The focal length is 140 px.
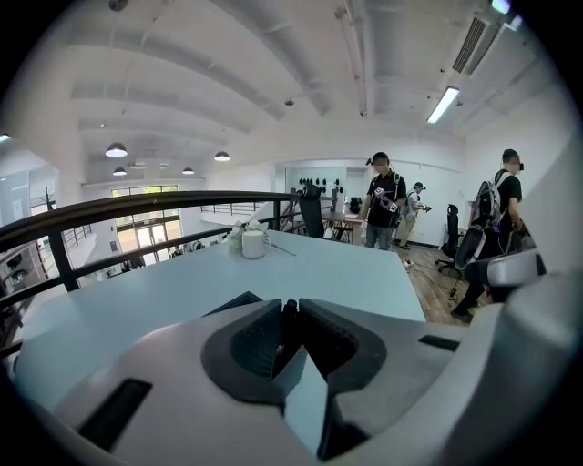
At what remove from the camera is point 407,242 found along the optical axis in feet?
10.67

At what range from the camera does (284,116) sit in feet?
13.24

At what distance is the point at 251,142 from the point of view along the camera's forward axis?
4.91 metres

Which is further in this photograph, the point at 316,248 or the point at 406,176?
the point at 406,176

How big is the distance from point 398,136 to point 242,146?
562.6 centimetres

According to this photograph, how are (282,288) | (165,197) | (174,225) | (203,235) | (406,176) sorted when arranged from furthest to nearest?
(174,225) > (406,176) > (203,235) > (165,197) > (282,288)

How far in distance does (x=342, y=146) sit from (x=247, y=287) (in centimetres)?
465.8

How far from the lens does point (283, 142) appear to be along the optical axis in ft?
14.60

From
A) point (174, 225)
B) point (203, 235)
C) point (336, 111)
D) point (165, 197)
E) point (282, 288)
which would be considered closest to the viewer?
point (282, 288)

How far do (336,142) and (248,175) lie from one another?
3.64 meters

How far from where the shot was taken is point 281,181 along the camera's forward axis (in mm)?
5911

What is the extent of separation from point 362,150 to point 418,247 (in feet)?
10.39

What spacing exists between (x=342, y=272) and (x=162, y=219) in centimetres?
836.7

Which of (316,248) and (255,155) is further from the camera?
(255,155)

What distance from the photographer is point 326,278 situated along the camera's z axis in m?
0.41

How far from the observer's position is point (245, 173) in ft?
17.77

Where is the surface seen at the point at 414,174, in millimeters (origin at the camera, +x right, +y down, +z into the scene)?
(3354, -1612, 2856)

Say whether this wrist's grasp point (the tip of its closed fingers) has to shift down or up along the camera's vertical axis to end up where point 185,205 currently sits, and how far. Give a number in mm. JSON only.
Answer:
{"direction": "up", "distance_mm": 192}

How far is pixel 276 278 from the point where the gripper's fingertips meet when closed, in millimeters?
312

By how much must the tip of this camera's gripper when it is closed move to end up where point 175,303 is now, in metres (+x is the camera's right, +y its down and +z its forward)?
(-0.290, 0.119, 0.146)

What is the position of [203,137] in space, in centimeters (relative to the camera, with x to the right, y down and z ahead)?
(-333.8, -365.0, 412.5)

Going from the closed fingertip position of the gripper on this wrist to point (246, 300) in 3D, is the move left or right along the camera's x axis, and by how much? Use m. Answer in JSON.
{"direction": "left", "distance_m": 0.060}

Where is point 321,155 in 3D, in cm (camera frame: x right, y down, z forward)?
(96.2, -251.0, 403.1)

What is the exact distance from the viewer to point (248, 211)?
19.395 ft

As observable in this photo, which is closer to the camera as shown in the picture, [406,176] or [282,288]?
[282,288]

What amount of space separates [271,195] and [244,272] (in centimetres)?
90.8

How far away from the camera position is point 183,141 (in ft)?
12.79
